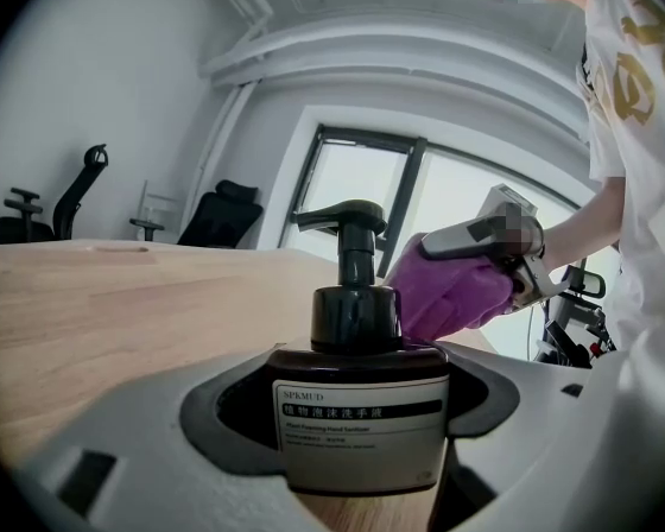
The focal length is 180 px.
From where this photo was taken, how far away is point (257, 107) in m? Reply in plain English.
Roughly 1.27m.

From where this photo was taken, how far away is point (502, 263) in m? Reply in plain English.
0.15m or so.

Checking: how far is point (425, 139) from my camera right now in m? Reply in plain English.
Point (425, 139) sits about 1.05m away.

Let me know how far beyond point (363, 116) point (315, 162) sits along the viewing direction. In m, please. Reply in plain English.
Around 0.35m deeper.

